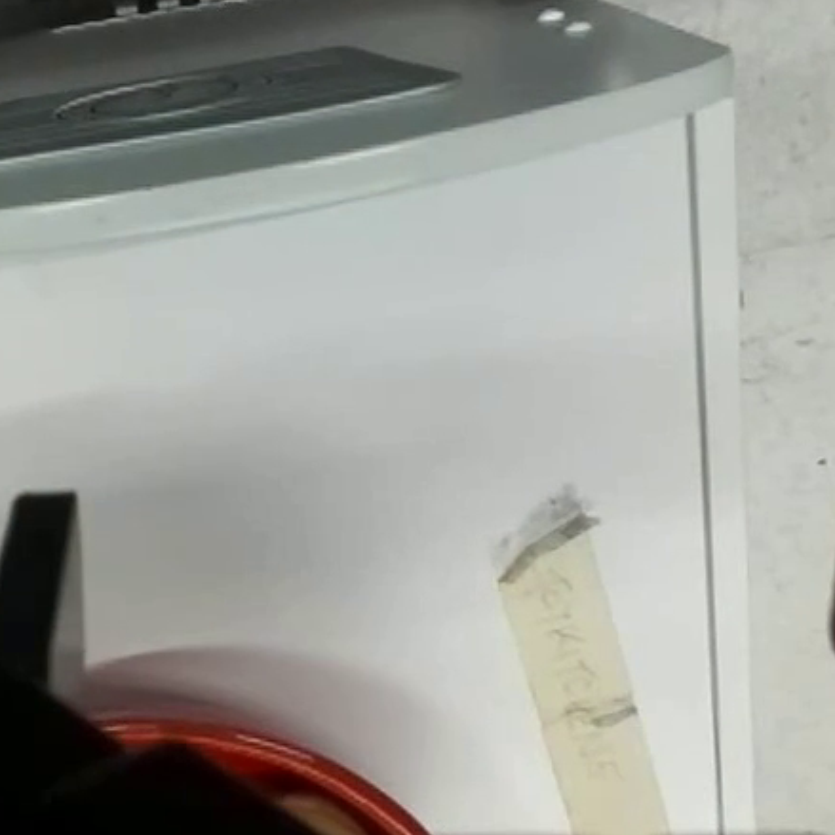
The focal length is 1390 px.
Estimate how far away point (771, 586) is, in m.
1.212
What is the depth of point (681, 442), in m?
0.325
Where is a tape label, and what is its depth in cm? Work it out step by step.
Pixel: (582, 679)
Opposite edges: (527, 686), (623, 663)
Size in the image = sqrt((623 - 527)^2 + (686 - 663)^2) = 99 px
Physical size: about 2.4 cm
Depth = focal length * physical size / size in the image = 1390 * 2.4 / 99 = 33.7 cm
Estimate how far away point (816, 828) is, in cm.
128.9
